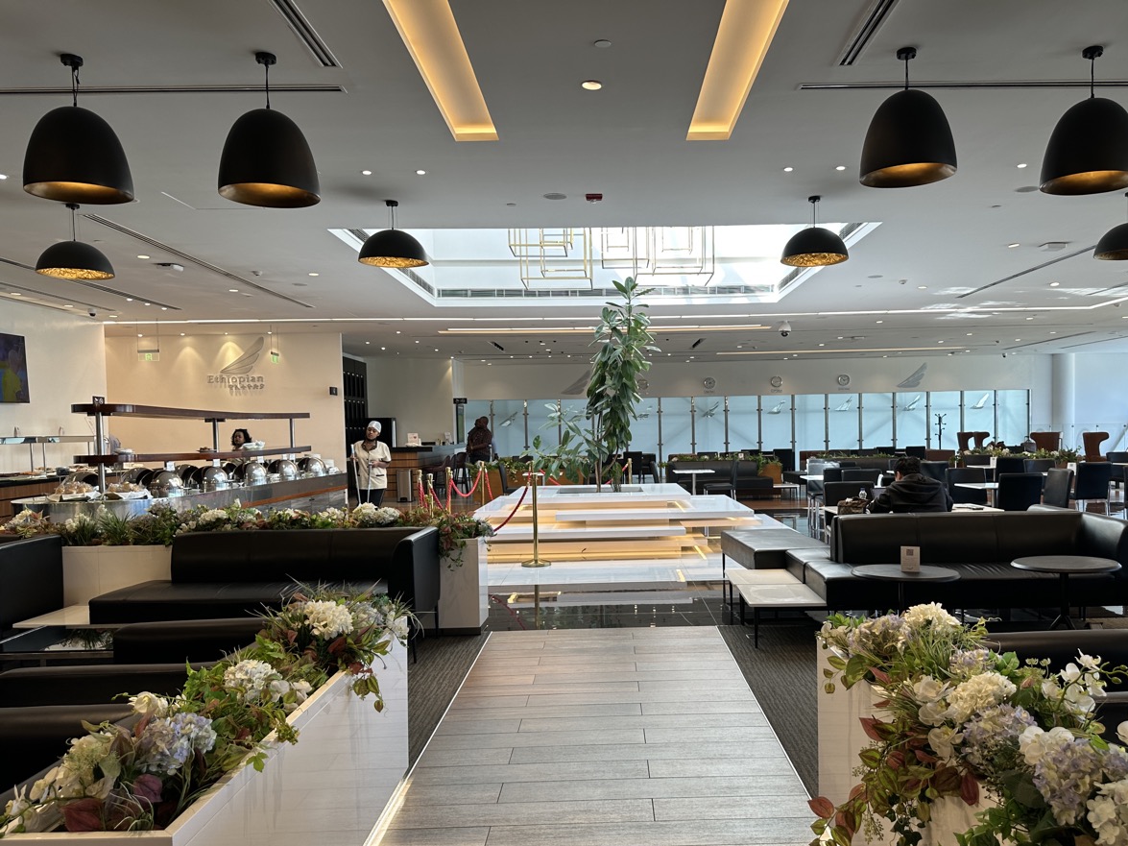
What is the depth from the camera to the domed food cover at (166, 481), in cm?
780.1
